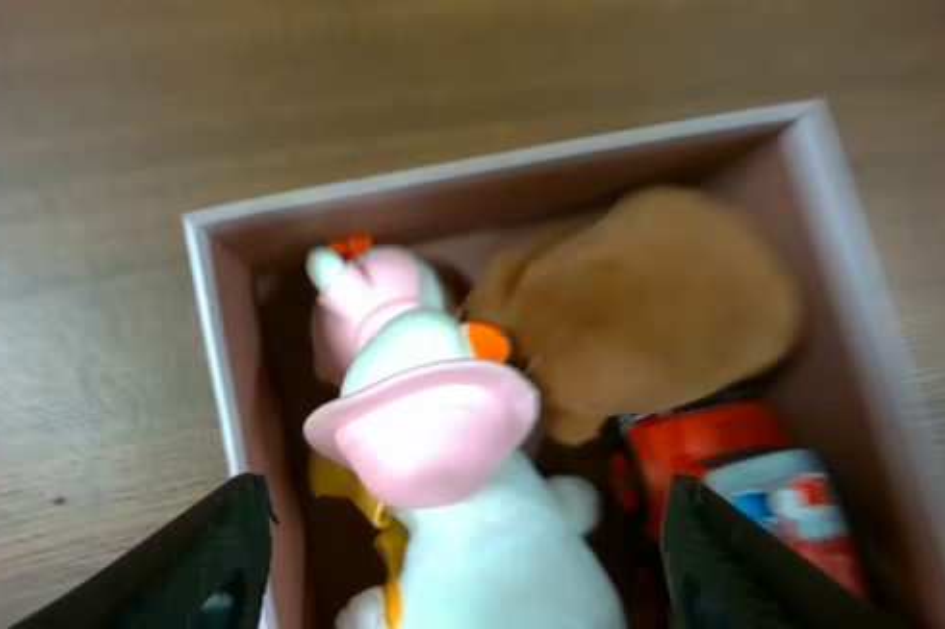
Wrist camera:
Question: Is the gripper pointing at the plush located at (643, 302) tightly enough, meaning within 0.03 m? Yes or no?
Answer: no

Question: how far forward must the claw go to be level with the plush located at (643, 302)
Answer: 4 in

